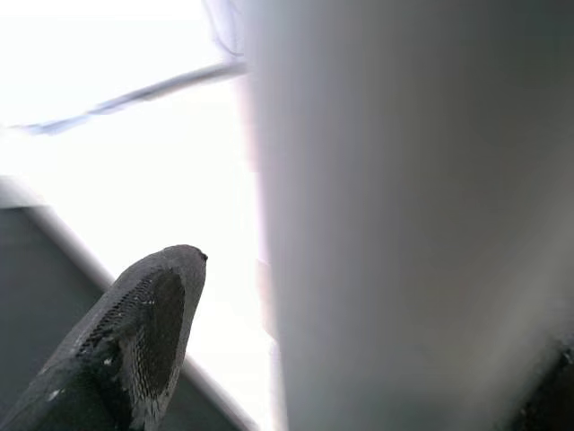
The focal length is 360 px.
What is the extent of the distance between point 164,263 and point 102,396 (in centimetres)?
3.1

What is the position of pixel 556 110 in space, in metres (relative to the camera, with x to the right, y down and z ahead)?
(0.062, -0.024, 0.082)

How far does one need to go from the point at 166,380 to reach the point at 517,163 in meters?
0.100

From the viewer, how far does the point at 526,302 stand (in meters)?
0.113

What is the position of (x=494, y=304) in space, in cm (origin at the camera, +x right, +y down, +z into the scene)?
(6.8, 2.9, 11.8)

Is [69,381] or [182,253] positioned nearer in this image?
[69,381]

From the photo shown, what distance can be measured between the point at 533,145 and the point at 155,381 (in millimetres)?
102

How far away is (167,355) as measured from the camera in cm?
7.3

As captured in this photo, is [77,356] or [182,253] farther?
[182,253]

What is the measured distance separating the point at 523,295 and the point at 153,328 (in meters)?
0.109

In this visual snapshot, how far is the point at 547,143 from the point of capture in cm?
8.7

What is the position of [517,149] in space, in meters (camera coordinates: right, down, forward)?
(0.060, -0.017, 0.093)

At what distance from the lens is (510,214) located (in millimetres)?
110

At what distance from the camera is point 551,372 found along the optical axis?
0.069 metres

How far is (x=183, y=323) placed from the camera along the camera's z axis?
0.081 meters

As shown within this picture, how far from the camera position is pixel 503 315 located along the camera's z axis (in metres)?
0.117

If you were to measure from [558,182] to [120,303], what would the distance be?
0.338 feet

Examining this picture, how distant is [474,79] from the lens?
11.5 centimetres

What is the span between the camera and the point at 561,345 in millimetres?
72
